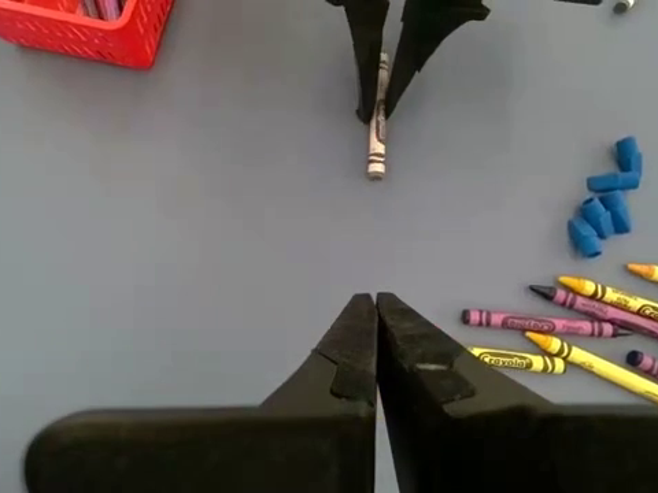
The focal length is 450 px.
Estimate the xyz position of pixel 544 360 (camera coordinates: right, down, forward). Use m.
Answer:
(0.112, 0.059, 0.230)

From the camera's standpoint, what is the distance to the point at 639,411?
0.037 m

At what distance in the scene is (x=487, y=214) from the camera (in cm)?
25.4

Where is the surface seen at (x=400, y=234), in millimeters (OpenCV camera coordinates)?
(40, -7, 250)

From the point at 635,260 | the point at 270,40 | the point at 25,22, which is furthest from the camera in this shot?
the point at 270,40

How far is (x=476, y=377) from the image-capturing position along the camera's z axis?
0.066 metres

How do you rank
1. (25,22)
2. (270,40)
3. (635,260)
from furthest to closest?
(270,40) > (635,260) > (25,22)

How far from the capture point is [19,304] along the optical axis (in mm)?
236

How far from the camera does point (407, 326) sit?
3.34 inches

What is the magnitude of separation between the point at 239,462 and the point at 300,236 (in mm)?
214

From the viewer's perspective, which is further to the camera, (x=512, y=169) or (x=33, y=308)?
(x=512, y=169)

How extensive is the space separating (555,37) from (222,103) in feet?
0.701

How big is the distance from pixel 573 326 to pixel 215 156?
0.713ft

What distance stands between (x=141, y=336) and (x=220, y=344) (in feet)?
0.136

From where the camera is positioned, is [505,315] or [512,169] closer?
[505,315]

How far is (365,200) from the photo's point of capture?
0.832ft

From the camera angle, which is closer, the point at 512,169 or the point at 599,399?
the point at 599,399

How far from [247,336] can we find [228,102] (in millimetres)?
138

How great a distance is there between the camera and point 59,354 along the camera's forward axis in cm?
23.0

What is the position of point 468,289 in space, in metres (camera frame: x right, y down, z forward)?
(0.076, 0.024, 0.244)

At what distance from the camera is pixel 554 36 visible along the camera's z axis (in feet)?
0.923

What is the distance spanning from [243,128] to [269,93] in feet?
0.088

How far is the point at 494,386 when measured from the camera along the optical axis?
2.49 inches
